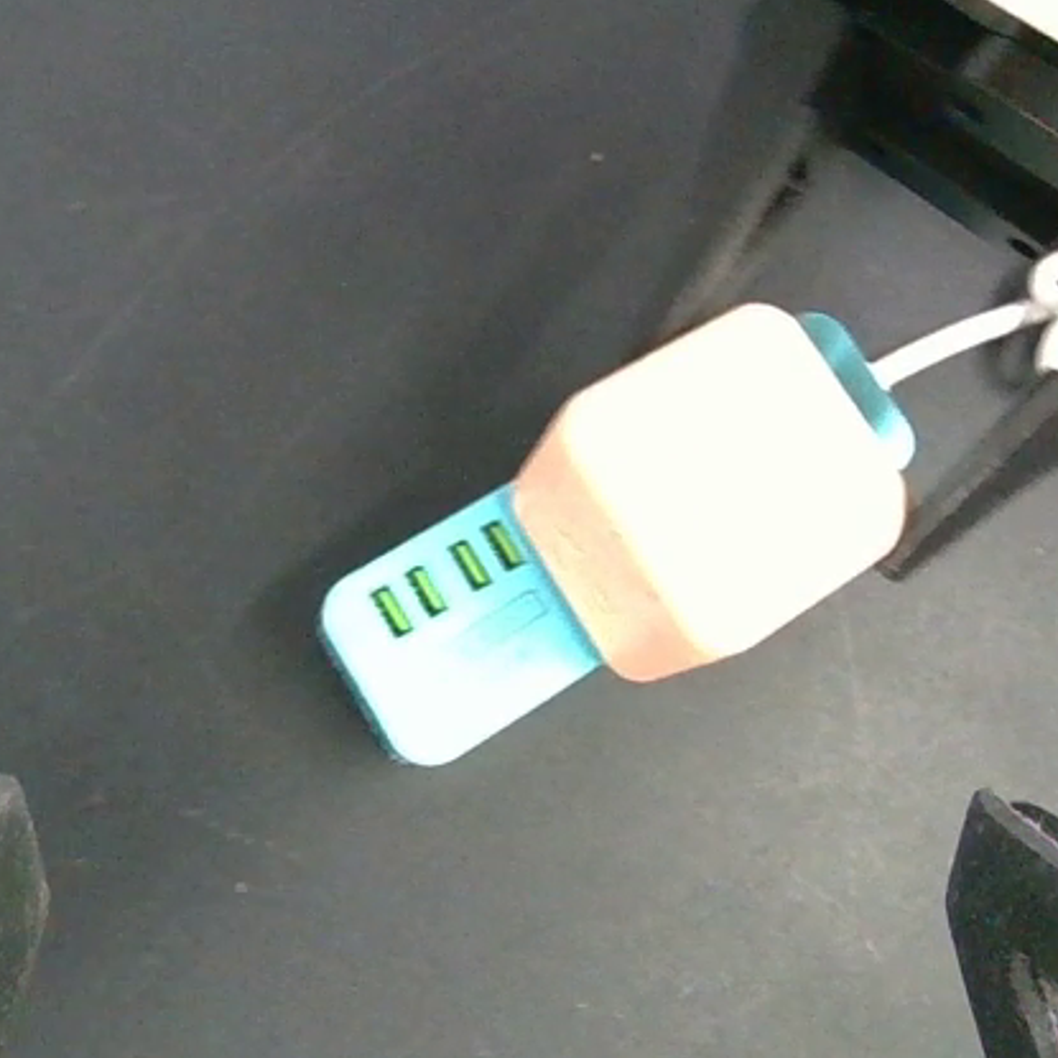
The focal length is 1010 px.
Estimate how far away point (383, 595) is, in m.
0.227
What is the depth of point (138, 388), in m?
0.281
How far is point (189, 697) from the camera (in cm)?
25.8
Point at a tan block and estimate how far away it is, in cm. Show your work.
Location: (712, 485)
Edges: (561, 585), (852, 401)
Apparent span = sqrt((852 - 561)**2 + (585 - 401)**2) = 344 px
Actual span ~ 6.9 cm
Distance from the camera = focal length * actual span / apparent span = 1010 * 6.9 / 344 = 20.3 cm
